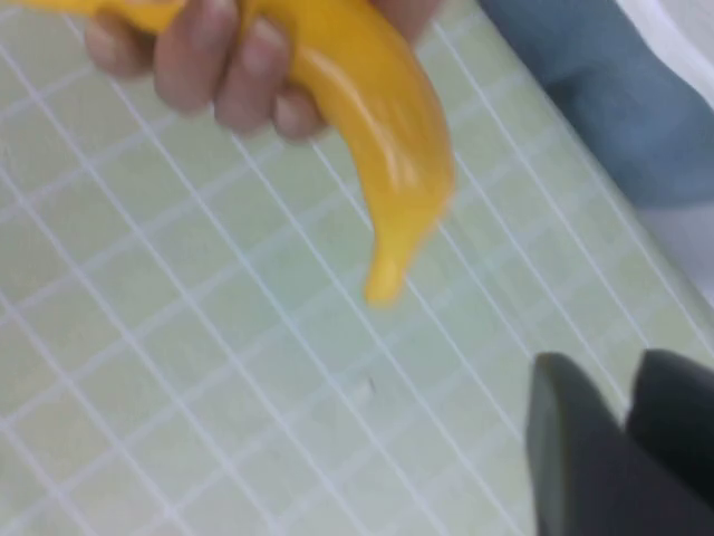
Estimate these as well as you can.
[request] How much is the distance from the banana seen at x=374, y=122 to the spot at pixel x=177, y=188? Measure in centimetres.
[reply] 24.5
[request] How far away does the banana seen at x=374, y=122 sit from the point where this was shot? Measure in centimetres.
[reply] 18.6
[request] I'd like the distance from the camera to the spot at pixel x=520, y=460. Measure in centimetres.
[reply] 44.4
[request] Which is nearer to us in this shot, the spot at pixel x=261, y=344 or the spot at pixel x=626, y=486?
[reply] spot at pixel x=626, y=486
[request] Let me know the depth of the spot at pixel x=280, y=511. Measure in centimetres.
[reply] 40.0
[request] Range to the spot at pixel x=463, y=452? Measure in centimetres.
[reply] 43.4
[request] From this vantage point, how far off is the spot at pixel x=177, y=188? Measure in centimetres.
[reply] 40.4
